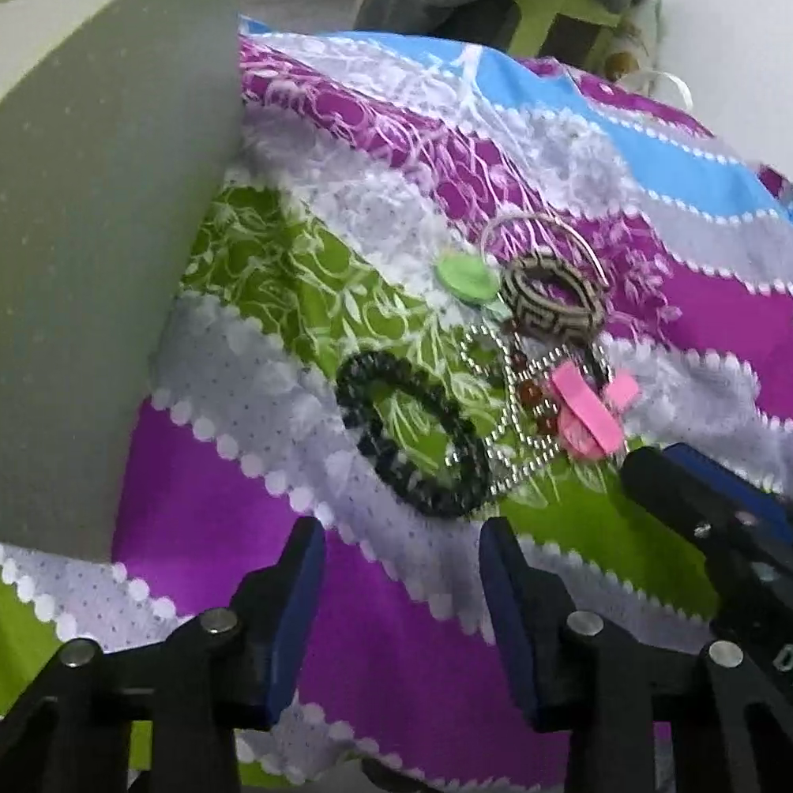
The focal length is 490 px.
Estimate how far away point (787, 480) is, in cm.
18.3
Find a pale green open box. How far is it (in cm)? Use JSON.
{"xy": [12, 282], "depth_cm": 5.5}
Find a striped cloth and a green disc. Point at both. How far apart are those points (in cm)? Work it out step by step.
Striped cloth: at (683, 313), depth ≈ 16.7 cm
Green disc: at (466, 278), depth ≈ 16.9 cm
Offset across the image ≈ 9.0 cm
Depth offset = 16.9 − 16.7 = 0.2 cm
Total distance = √(offset across the image² + depth offset²) = √(9.0² + 0.2²) = 9.0 cm
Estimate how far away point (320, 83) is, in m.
0.164
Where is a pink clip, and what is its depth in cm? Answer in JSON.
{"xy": [588, 408], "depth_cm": 15.2}
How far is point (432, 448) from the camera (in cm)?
14.8
